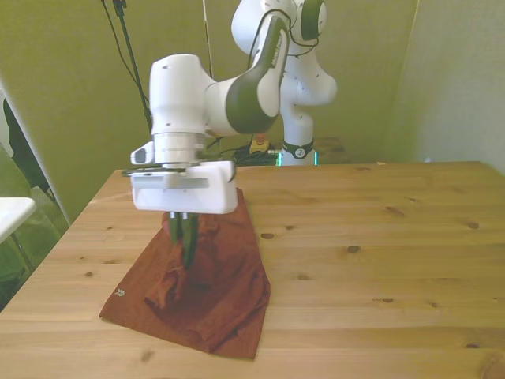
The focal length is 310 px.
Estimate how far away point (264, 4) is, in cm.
60.8
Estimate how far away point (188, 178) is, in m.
0.496
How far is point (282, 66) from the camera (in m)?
0.559
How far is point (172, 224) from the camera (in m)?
0.526
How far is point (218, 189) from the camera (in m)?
0.466
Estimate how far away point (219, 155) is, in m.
0.476
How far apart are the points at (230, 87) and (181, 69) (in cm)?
7.9
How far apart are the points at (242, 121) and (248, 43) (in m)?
0.231
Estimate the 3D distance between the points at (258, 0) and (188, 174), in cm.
38.8
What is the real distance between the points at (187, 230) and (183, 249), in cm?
3.6
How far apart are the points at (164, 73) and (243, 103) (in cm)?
12.8
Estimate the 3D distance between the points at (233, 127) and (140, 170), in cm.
17.6
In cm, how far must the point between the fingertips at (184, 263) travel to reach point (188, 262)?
1.1
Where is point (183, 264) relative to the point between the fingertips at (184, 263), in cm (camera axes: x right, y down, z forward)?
0.2, 0.0, -1.3
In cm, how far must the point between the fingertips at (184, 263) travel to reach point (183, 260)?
1.6
